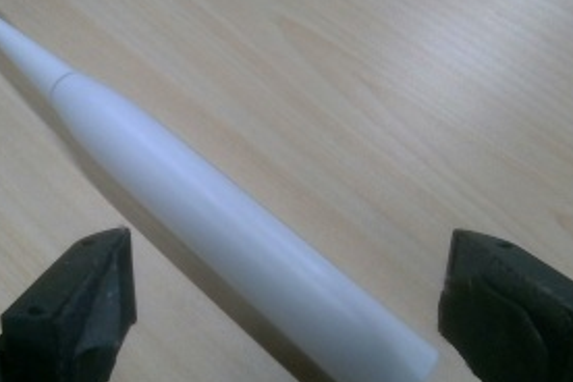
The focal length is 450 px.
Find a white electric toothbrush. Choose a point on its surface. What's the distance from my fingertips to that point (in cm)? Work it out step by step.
Where the fingertips would meet: pixel (282, 250), depth ≈ 11.2 cm
White electric toothbrush: pixel (370, 353), depth ≈ 12.4 cm
Ahead = object depth - fingertip depth = 12.4 - 11.2 = 1.2 cm
Right of the fingertips ≈ 2.5 cm
Down from the fingertips ≈ 2.9 cm
Distance = sqrt(ahead^2 + right^2 + down^2) = sqrt(1.2^2 + 2.5^2 + 2.9^2) = 4.0 cm
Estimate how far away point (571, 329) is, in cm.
6.5
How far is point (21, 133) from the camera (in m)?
0.17
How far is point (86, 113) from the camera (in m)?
0.15
